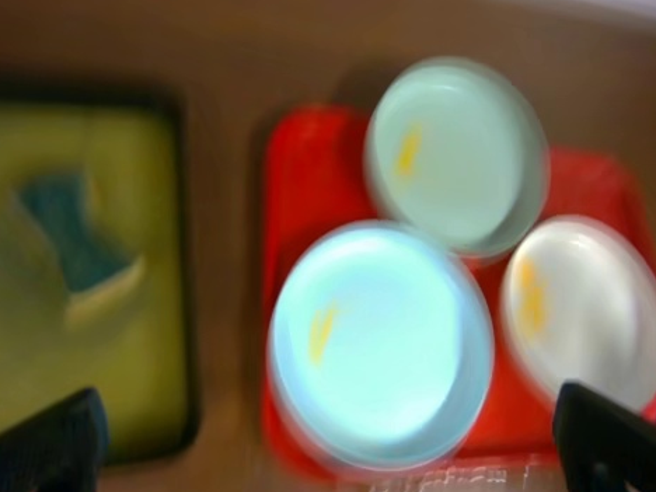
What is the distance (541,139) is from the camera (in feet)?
1.680

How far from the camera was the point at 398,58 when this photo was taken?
0.487 meters

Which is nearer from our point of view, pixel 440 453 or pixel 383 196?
pixel 440 453

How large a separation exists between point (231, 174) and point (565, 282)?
340mm

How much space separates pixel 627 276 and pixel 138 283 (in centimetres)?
47.0

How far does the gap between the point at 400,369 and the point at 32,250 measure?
0.288 metres

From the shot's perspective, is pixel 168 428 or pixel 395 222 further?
pixel 395 222

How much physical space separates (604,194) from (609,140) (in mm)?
82

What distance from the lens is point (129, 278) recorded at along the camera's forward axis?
32.6cm

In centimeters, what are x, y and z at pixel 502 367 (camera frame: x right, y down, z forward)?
(15.5, 10.9, 40.1)

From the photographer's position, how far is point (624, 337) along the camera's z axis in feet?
1.481

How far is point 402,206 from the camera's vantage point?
1.365 feet

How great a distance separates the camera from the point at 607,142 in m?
0.545

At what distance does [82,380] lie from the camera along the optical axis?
0.993 ft

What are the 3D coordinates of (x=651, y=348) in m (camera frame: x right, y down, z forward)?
(0.325, 0.103, 0.448)

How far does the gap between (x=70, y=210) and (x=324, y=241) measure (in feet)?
0.604

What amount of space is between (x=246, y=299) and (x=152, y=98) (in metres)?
0.188

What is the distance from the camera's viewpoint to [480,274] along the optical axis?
0.426 metres

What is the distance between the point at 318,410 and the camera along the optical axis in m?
0.339

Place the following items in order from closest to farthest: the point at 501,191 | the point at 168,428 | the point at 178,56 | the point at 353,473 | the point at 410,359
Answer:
the point at 168,428, the point at 353,473, the point at 410,359, the point at 178,56, the point at 501,191

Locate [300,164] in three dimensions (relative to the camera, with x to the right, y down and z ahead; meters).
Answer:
(-0.024, -0.072, 0.406)

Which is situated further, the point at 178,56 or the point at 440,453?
the point at 178,56

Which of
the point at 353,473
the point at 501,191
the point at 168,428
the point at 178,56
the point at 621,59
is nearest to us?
the point at 168,428
